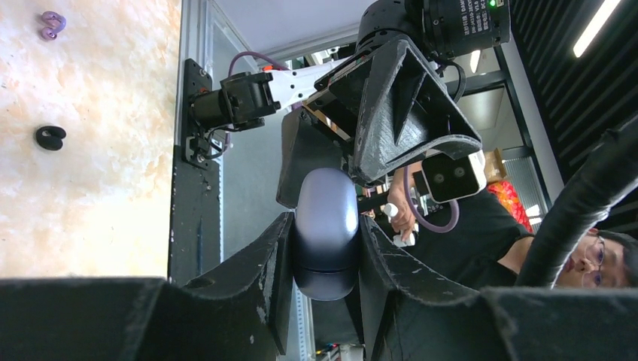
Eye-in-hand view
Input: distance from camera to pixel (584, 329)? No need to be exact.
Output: Around 3 centimeters
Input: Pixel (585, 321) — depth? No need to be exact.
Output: Around 3 centimeters
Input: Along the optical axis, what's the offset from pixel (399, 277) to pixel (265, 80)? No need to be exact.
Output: Around 44 centimeters
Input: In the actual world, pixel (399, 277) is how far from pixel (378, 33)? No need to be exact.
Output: Around 23 centimeters
